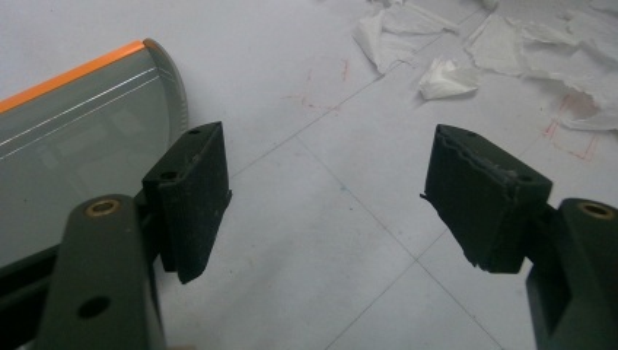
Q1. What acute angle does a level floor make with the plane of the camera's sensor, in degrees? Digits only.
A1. 27

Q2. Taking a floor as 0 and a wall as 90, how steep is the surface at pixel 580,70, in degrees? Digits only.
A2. 1

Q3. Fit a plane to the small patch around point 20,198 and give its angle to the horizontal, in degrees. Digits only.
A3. 2

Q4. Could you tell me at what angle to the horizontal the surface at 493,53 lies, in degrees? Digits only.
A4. 1

